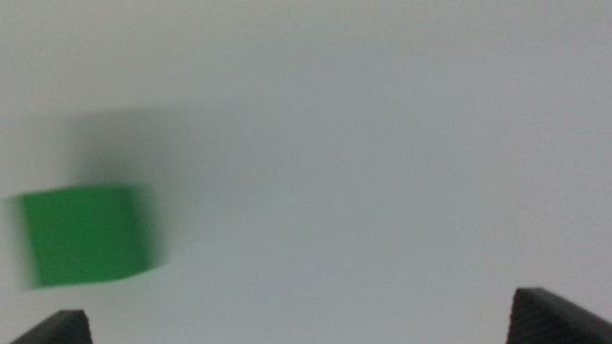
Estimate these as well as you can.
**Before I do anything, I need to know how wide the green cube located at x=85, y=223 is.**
6.1 centimetres.

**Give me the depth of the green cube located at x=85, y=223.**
25.4 centimetres.

